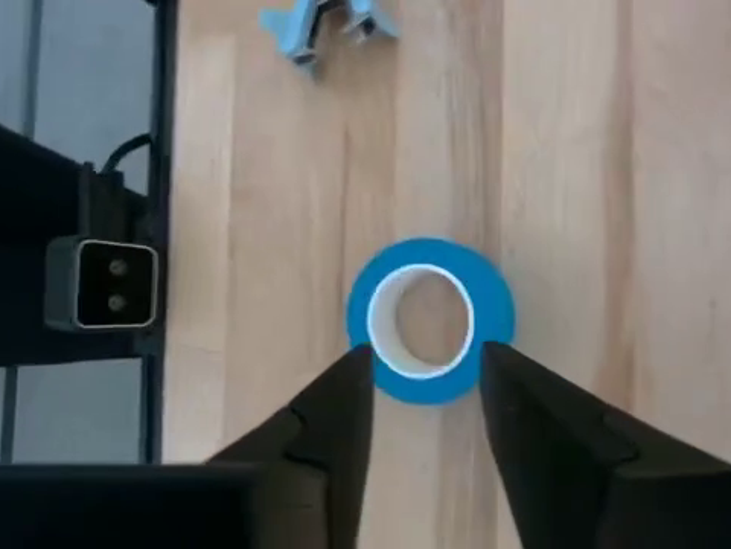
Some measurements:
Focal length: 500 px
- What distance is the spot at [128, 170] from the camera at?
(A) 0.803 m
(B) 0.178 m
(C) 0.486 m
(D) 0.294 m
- (D)
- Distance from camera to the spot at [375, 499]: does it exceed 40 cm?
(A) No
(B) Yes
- (A)
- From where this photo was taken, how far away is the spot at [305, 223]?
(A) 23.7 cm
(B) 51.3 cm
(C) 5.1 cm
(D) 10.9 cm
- (A)
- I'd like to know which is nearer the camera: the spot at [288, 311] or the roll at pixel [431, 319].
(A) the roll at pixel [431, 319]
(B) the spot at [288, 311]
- (A)
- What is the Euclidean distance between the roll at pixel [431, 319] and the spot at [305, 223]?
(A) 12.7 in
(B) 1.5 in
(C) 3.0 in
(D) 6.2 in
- (C)
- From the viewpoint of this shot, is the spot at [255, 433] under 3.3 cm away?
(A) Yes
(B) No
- (B)
